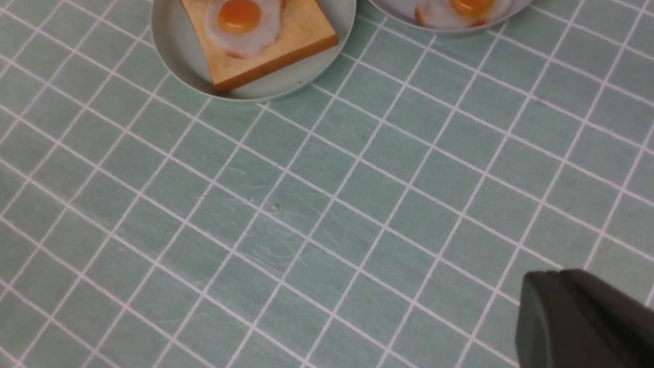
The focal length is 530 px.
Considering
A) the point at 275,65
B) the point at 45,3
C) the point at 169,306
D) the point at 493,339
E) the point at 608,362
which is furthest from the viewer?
the point at 45,3

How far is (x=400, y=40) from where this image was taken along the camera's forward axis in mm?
478

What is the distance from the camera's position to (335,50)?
475mm

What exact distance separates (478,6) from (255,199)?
258 millimetres

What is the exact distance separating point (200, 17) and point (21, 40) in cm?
18.7

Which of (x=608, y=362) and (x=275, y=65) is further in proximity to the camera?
(x=275, y=65)

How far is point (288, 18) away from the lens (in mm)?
476

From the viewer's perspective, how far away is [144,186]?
46.2cm

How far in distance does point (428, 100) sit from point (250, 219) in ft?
0.598

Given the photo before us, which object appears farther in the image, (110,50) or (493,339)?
(110,50)

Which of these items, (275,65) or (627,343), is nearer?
(627,343)

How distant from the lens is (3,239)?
46.3 centimetres

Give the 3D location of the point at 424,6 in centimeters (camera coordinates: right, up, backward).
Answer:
(8.8, 15.9, -47.5)

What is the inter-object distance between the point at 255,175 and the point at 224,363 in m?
0.151

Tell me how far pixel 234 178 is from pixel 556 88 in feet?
0.930

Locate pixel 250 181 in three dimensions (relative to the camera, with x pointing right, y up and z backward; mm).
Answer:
(-65, 2, -452)

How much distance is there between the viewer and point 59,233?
458 millimetres

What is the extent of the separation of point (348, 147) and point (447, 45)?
13.0 centimetres

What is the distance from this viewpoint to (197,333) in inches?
16.38

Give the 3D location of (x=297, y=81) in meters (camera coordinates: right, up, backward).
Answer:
(-0.026, 0.091, -0.473)

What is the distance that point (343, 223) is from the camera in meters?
0.430

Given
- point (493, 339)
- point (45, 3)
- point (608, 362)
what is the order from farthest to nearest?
1. point (45, 3)
2. point (493, 339)
3. point (608, 362)

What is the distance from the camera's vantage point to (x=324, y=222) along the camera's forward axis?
17.01 inches
